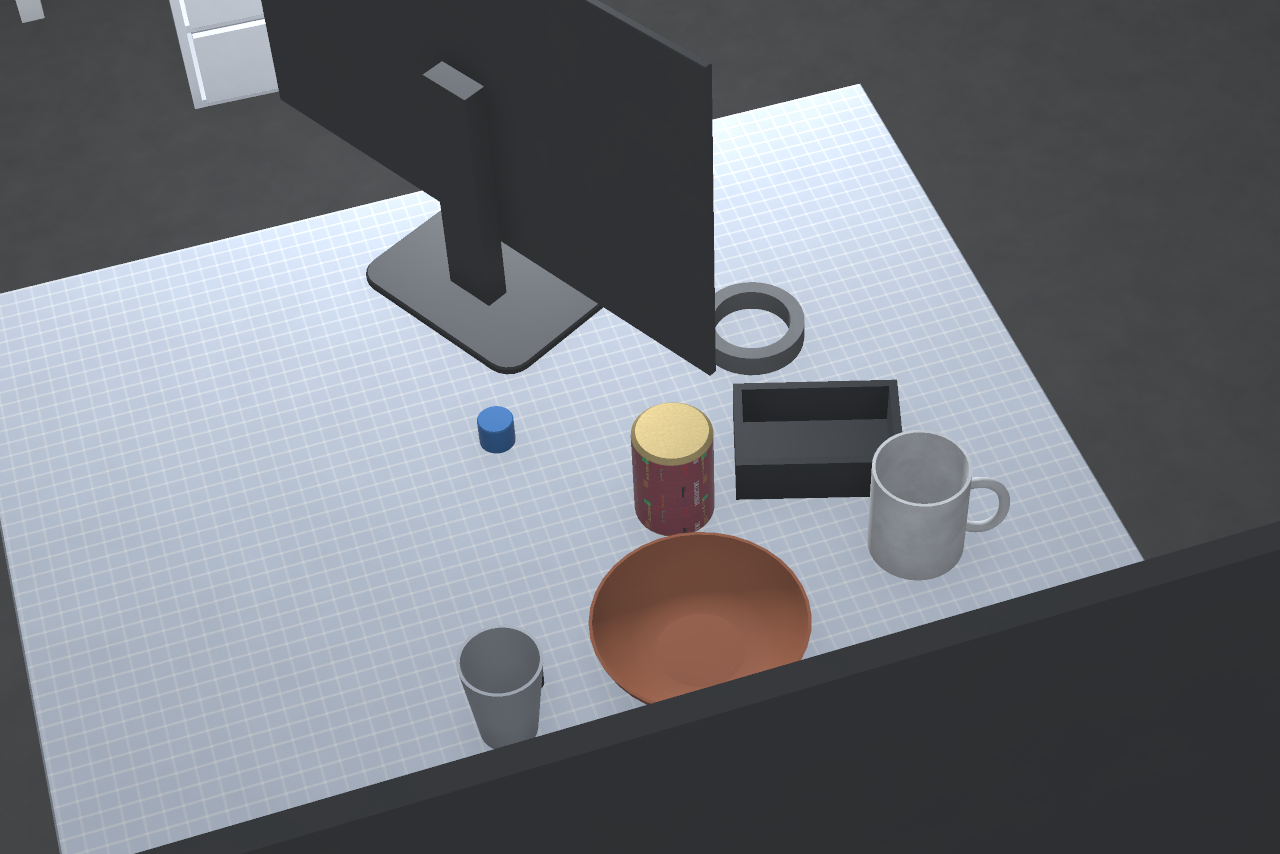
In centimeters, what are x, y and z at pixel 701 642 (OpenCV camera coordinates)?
(5.4, 19.0, 205.1)

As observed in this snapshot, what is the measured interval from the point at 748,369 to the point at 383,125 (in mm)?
438

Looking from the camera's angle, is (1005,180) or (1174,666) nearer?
(1174,666)

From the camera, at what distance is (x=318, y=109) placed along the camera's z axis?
7.829ft

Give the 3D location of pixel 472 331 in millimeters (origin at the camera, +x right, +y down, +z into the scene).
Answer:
(-166, -94, 2300)

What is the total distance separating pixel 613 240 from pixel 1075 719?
31.00 inches

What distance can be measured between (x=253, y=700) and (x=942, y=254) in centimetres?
83.4

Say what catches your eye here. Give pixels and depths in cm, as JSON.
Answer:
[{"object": "tray", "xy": [810, 437], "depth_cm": 220.4}]

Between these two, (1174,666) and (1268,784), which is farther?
(1268,784)

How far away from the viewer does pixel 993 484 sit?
204.8 centimetres

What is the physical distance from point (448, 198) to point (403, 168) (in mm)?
107

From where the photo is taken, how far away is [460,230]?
2.270 meters

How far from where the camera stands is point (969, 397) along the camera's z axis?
2234 mm

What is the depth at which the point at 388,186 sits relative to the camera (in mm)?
3597

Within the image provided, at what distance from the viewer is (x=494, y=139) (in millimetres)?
2176

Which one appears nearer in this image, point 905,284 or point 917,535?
point 917,535

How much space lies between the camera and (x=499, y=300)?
232.7 cm

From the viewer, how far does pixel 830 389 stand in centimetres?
218.4
